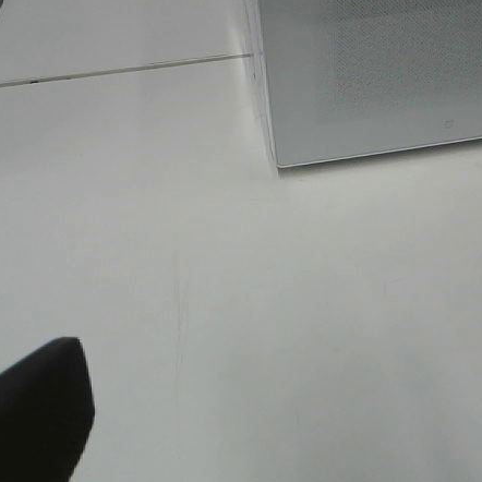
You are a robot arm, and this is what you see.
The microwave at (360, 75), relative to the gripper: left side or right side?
right
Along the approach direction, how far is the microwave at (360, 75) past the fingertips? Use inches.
14.8
